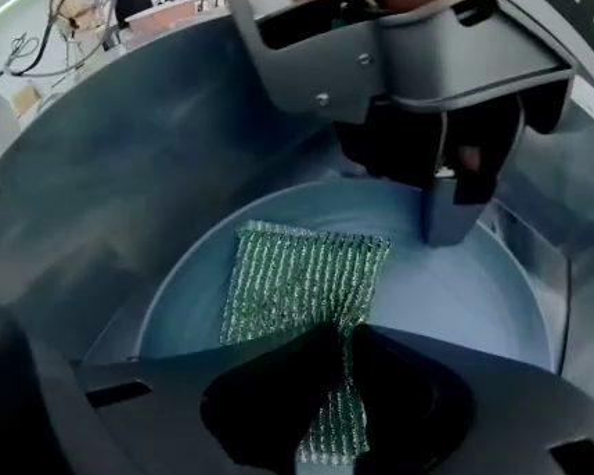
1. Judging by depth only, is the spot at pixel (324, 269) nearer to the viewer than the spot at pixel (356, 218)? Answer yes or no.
Yes
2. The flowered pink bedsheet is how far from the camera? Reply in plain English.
I don't see any flowered pink bedsheet in this image.
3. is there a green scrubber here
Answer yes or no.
Yes
